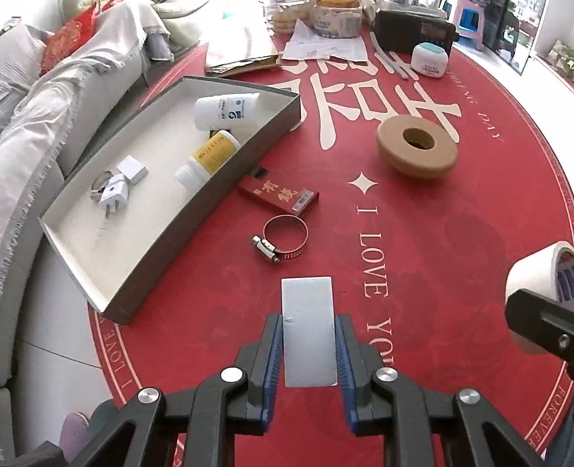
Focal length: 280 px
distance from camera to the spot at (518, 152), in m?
0.265 m.
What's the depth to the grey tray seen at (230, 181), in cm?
24.7 cm.
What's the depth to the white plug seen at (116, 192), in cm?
24.8 cm.
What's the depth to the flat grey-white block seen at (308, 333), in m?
0.113 m.
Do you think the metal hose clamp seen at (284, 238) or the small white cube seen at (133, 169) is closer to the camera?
The metal hose clamp.
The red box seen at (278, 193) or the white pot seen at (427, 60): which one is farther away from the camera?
The white pot.
